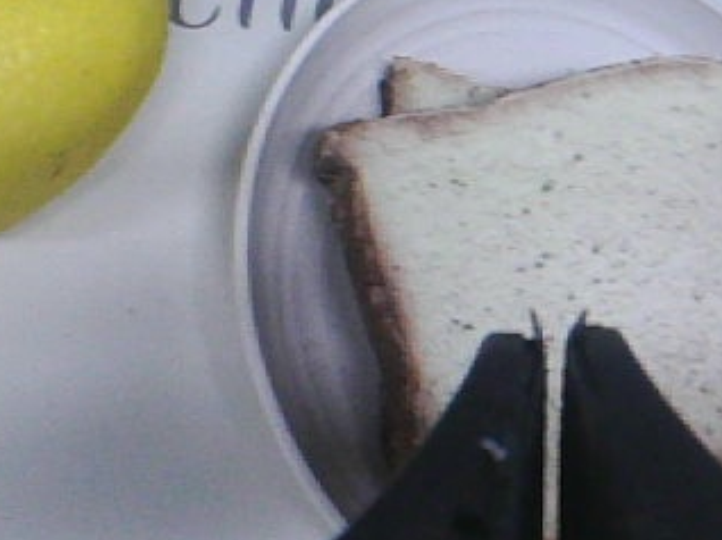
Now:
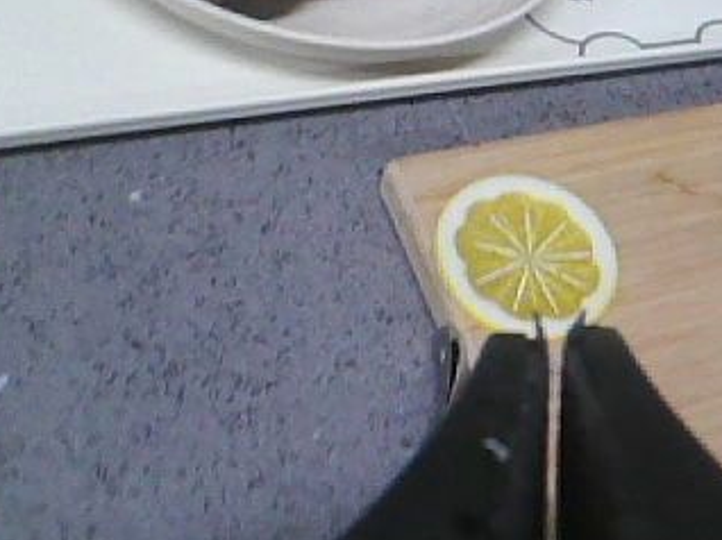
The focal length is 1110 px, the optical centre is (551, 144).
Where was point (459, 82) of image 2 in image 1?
out of view
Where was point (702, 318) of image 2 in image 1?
out of view
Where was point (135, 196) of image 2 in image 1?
out of view
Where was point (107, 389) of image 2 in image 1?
out of view
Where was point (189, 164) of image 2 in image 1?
out of view
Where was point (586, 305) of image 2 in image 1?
out of view
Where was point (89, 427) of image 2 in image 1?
out of view
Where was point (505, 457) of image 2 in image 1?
on the gripper
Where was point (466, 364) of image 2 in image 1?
out of view
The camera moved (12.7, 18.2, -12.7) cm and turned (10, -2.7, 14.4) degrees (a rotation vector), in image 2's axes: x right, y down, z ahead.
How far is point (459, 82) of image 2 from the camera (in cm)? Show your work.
Match in image 1: out of view, so can't triangulate
Depth ≈ 38.4 cm
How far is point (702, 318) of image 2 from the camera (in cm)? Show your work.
Match in image 1: out of view, so can't triangulate
Depth ≈ 34.8 cm
